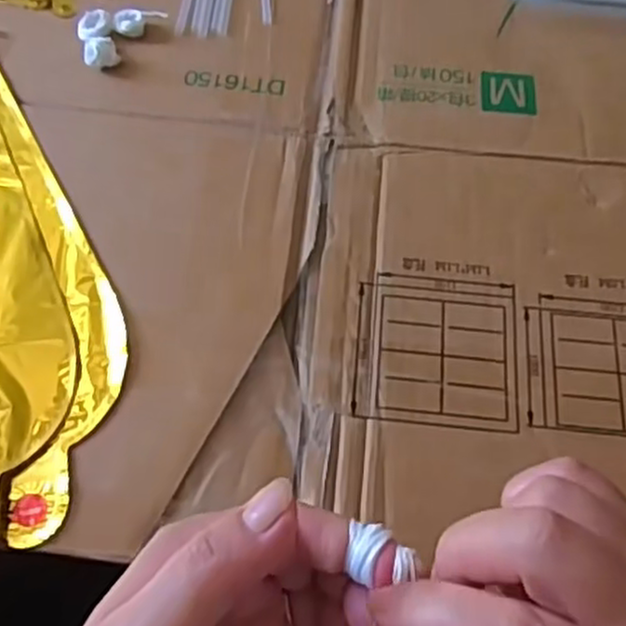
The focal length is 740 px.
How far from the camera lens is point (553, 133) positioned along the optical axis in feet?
1.462

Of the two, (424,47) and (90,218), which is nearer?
(90,218)

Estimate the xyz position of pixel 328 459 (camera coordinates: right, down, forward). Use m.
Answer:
(0.007, 0.070, 0.367)

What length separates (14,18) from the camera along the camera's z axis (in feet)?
1.599

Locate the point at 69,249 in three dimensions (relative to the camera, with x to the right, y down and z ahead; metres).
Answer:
(-0.134, -0.035, 0.405)

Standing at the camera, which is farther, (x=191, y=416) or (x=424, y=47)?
(x=424, y=47)

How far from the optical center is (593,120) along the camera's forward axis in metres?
0.453

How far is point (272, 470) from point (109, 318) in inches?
4.50

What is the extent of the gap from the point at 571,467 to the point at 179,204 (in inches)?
10.53

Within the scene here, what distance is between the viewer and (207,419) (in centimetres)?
37.1

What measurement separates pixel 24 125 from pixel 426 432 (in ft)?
0.977

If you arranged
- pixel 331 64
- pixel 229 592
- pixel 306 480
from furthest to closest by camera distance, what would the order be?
pixel 331 64, pixel 306 480, pixel 229 592

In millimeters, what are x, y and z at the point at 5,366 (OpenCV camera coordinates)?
(-153, 26, 368)

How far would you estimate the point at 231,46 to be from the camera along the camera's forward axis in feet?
1.572

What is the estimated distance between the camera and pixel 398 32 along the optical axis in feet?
1.590

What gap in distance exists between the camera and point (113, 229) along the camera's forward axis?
412mm

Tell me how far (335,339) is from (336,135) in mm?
133

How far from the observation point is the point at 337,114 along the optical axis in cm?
45.2

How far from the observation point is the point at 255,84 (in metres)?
0.464

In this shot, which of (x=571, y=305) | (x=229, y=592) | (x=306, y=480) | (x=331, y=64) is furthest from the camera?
(x=331, y=64)

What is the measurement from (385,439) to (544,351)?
97 millimetres

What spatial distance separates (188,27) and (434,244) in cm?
22.6

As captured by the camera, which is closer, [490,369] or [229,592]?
[229,592]
